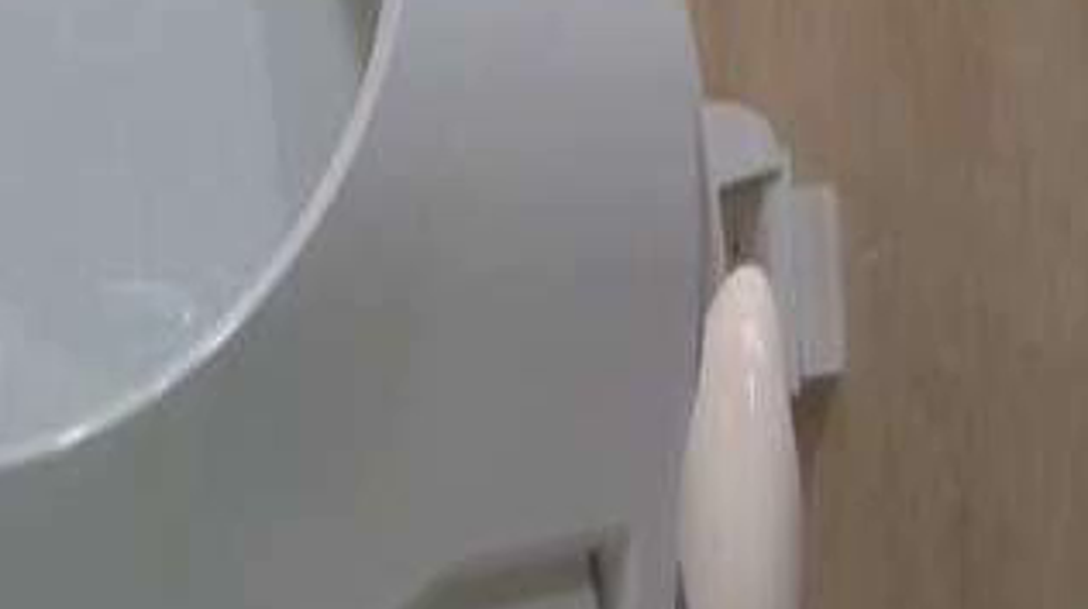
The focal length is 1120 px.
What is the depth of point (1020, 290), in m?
0.562
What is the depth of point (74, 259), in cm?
28.0
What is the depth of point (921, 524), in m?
0.618
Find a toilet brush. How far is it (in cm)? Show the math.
Pixel: (738, 555)
Endpoints: (683, 576), (800, 576)
Span in the image = 800 - 683 = 117 px
Physical span ≈ 2.0 cm
Distance from the camera = focal length × physical span / span in the image = 1120 × 2.0 / 117 = 19.1 cm
